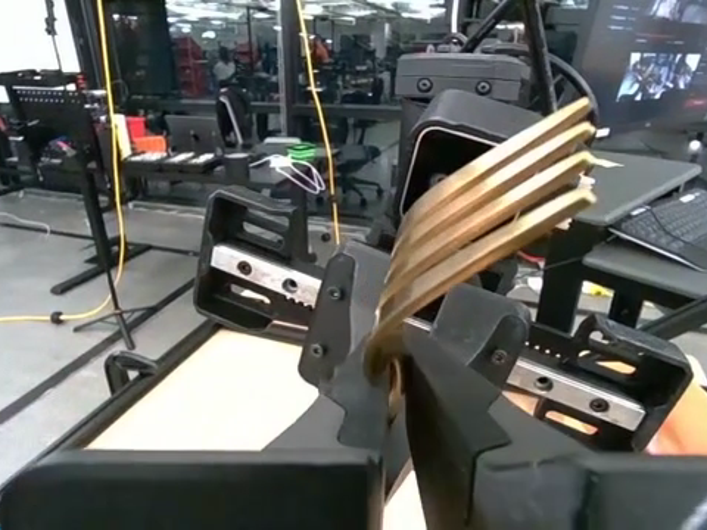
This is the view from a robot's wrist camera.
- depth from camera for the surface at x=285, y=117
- The surface at x=285, y=117 sits about 357.9 cm away.
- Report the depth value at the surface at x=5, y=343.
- About 227.5 cm from the camera.
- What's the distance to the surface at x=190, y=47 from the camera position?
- Around 380.5 cm.
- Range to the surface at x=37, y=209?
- 411.1 cm, roughly.
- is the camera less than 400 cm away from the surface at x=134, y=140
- yes
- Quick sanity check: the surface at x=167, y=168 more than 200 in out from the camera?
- no
